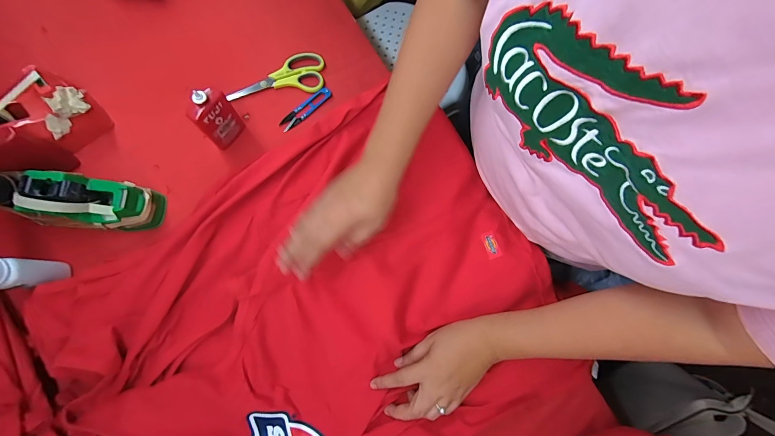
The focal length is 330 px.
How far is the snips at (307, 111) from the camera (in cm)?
55.4
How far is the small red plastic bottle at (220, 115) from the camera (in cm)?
48.5
